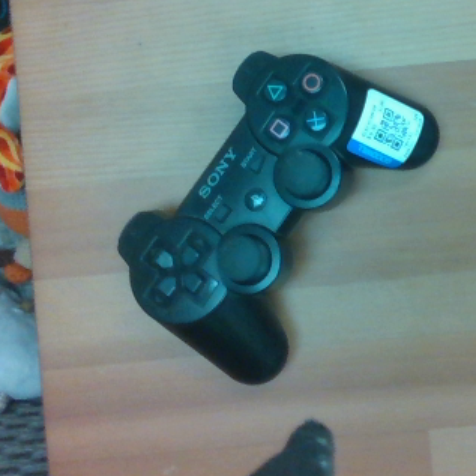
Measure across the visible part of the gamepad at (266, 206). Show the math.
True size ≈ 13.2 cm
Endpoints: (177, 335), (358, 77)
Size in pixels = √((358 − 177)² + (335 − 77)²) = 315 px
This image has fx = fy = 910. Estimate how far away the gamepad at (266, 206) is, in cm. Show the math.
Depth = focal length × true size ÷ size in pixels = 910 × 13.2 ÷ 315 = 38.1 cm
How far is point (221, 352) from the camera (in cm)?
38.7
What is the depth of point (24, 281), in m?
0.875
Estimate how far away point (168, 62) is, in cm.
43.4
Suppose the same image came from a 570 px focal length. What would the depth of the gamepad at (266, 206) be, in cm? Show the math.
Depth = focal length × true size ÷ size in pixels = 570 × 13.2 ÷ 315 = 23.9 cm
